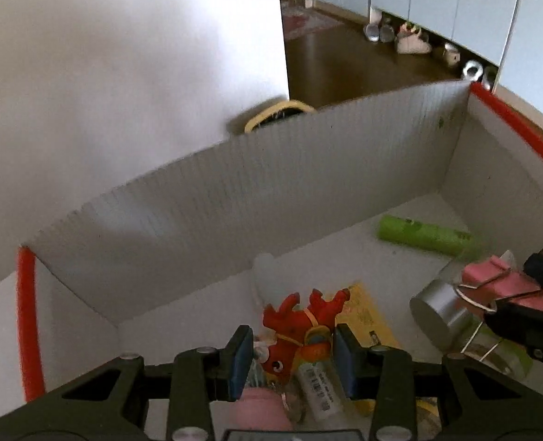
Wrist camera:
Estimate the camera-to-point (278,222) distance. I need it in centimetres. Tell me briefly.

Roughly 21.5 centimetres.

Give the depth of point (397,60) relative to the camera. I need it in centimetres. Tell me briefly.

About 182.8 centimetres from the camera.

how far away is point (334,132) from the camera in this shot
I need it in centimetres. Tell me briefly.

Approximately 17.9 centimetres.

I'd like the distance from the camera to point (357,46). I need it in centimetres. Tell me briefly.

195.9 centimetres.

